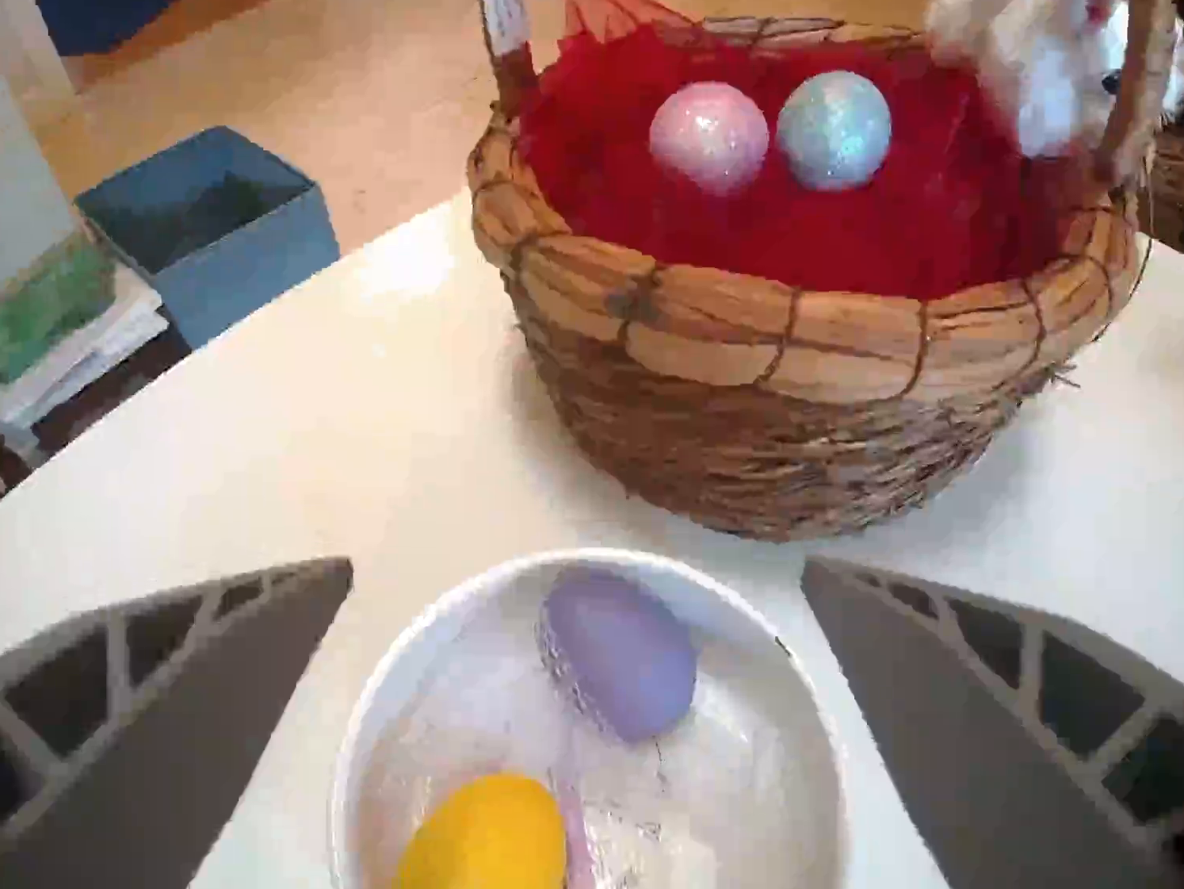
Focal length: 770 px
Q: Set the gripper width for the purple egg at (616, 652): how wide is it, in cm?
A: 5.4 centimeters
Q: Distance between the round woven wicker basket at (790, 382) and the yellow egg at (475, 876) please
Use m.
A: 0.150 meters
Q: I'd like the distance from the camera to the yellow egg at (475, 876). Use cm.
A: 17.8 centimeters
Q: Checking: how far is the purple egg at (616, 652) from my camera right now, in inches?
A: 8.6 inches
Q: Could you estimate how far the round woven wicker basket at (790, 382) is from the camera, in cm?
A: 20.8 centimeters
